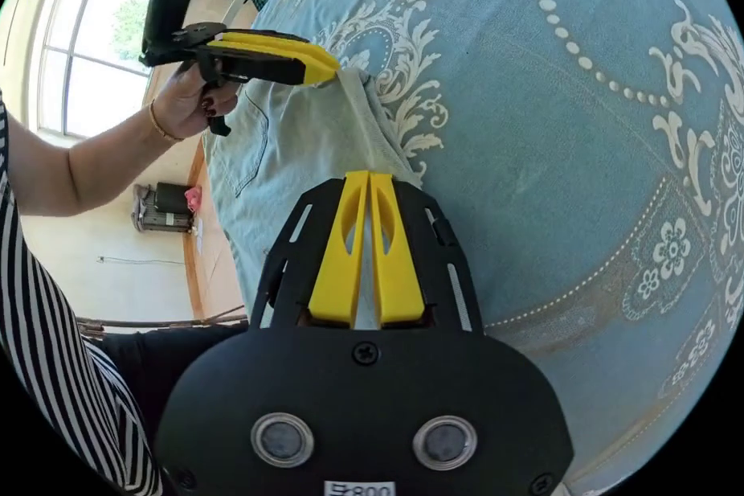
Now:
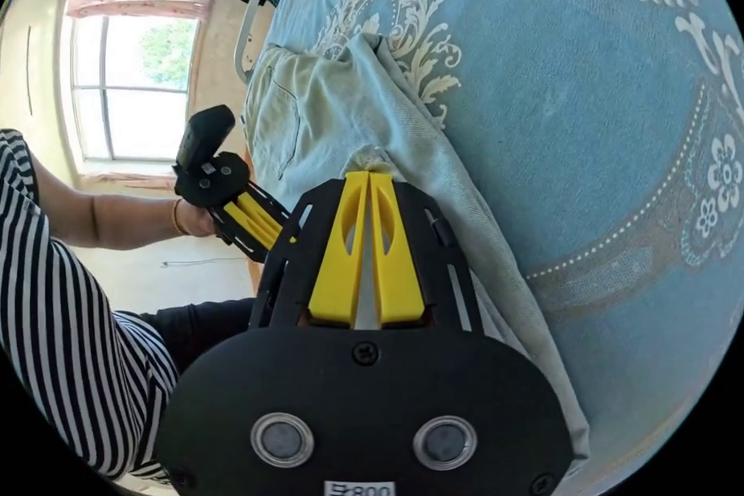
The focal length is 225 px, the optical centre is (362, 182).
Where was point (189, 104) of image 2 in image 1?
[149, 89]
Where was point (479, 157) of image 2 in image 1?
[451, 218]
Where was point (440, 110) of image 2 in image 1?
[420, 167]
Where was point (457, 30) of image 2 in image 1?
[448, 92]
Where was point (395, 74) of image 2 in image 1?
[380, 118]
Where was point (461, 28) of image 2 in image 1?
[452, 90]
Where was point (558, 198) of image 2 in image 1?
[518, 263]
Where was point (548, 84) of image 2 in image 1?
[525, 162]
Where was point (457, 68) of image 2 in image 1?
[442, 130]
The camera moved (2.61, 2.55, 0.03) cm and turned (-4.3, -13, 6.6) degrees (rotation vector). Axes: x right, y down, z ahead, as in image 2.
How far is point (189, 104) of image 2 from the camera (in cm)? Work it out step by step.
Match in image 1: (149, 89)
Lens distortion: too large to triangulate
Estimated depth ≈ 282.1 cm
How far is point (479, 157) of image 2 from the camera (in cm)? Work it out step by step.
Match in image 1: (451, 218)
Lens distortion: too large to triangulate
Estimated depth ≈ 15.9 cm
